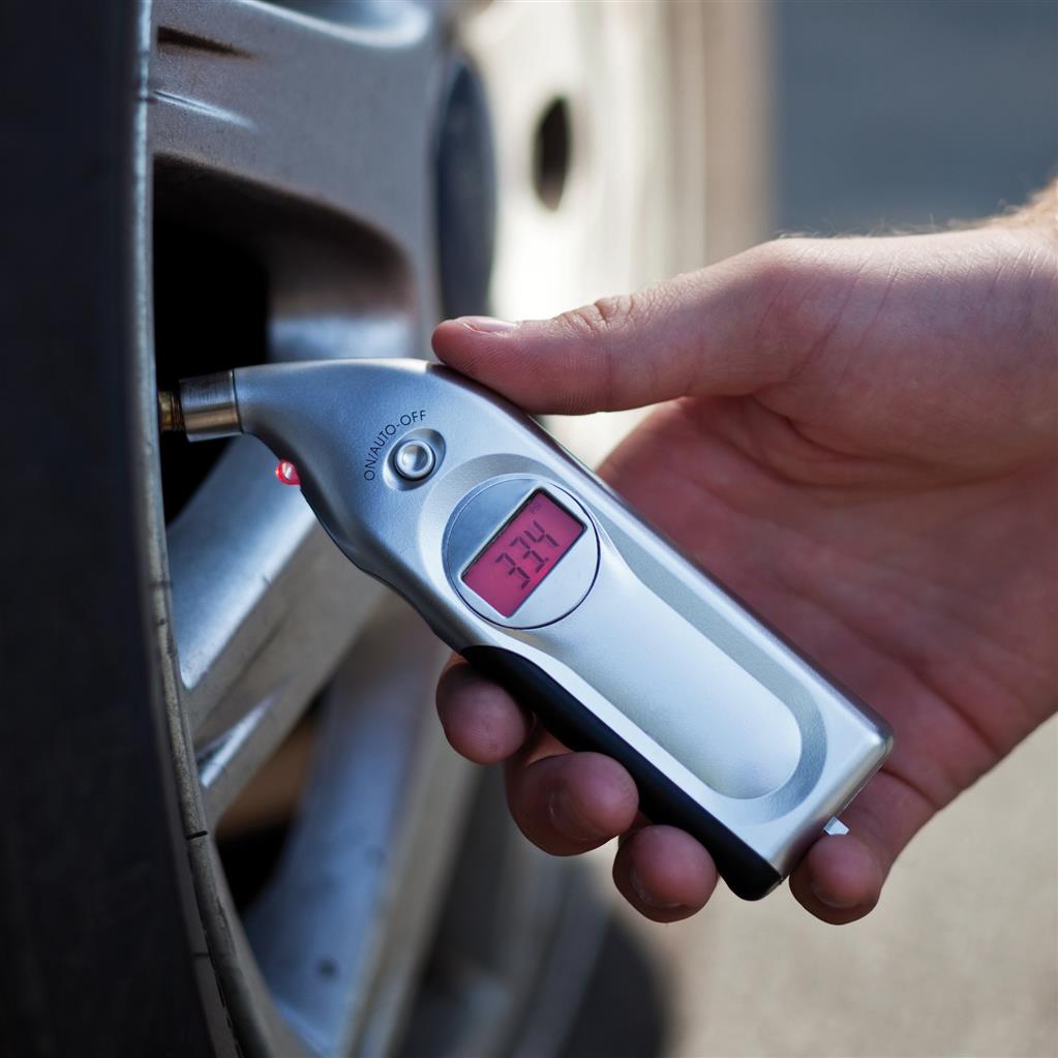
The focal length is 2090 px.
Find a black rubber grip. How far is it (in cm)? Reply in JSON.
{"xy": [646, 777], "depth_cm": 36.4}
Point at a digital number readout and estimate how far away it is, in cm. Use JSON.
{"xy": [522, 553], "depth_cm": 37.2}
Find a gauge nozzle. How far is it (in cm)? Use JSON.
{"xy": [201, 407], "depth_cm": 35.6}
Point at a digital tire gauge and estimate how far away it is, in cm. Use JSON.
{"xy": [563, 598], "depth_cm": 36.9}
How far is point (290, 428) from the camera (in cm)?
36.0
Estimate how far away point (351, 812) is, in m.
0.475
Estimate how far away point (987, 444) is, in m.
0.434
